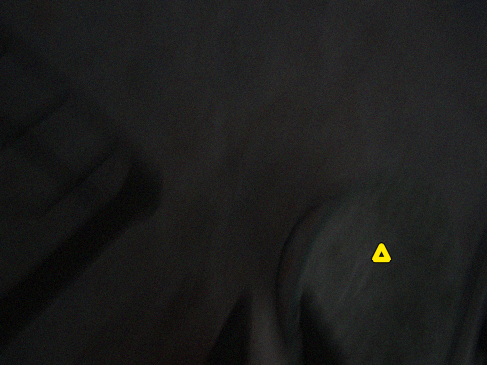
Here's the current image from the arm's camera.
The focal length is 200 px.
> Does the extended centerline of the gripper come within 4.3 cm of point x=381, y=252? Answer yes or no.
No.
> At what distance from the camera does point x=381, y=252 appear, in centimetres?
Approximately 14.9 cm.
